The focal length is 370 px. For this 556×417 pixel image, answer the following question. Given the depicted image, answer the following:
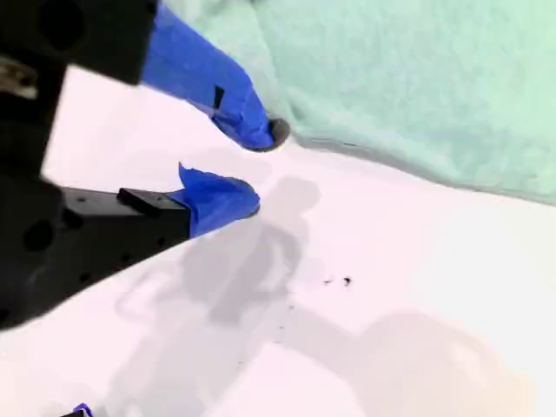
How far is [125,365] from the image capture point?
0.598 ft

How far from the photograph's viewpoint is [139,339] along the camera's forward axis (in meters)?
0.183
